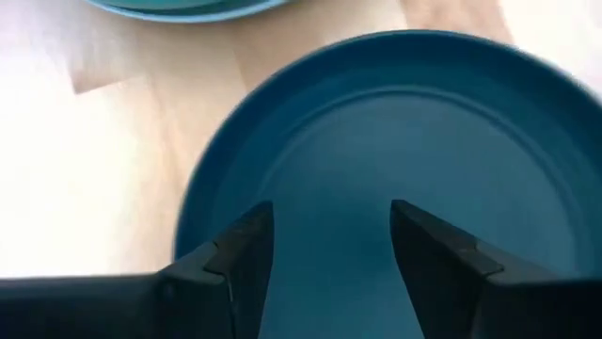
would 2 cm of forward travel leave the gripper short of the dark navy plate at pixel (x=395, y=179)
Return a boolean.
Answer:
true
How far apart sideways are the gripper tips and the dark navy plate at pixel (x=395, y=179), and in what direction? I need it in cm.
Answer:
3.3 cm to the right
